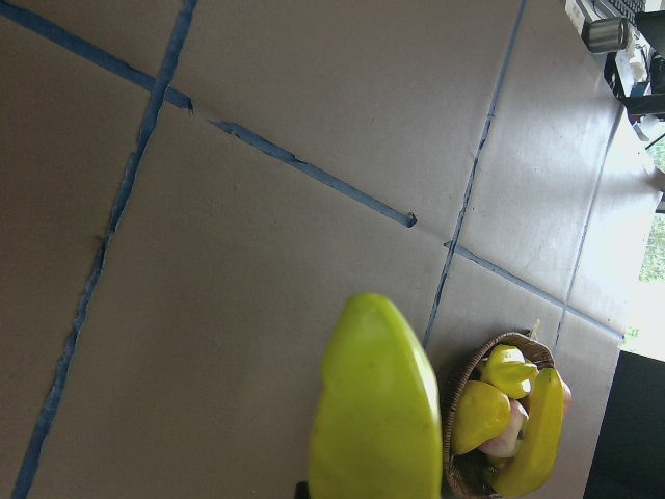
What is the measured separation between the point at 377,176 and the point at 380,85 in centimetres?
8.8

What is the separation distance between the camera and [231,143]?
37.4cm

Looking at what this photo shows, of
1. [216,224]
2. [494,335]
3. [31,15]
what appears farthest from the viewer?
[494,335]

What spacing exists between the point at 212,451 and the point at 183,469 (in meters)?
0.026

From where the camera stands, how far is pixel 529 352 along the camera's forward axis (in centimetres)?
72.6

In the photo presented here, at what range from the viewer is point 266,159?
0.399 meters

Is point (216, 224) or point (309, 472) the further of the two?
point (216, 224)

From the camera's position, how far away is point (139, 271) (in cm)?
34.0

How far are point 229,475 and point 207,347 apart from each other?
0.401ft

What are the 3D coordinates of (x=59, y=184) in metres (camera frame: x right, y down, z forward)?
(-0.169, -0.042, 0.298)

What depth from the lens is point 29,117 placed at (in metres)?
0.282

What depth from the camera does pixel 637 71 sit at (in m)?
1.186

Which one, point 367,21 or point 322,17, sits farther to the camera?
point 367,21

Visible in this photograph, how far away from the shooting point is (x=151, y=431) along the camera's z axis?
14.32 inches

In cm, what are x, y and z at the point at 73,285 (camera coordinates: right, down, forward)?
(-16.8, 2.1, 31.2)

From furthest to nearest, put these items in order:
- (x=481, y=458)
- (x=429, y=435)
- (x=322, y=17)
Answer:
(x=481, y=458), (x=322, y=17), (x=429, y=435)

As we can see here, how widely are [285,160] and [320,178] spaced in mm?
43

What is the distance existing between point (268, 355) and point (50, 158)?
9.14 inches

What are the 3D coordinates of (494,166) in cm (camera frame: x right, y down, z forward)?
(21.4, -11.3, 64.2)

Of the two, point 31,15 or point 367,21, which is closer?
point 31,15

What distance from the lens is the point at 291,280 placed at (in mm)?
435

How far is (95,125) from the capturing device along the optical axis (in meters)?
0.307

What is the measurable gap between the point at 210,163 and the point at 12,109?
5.05 inches
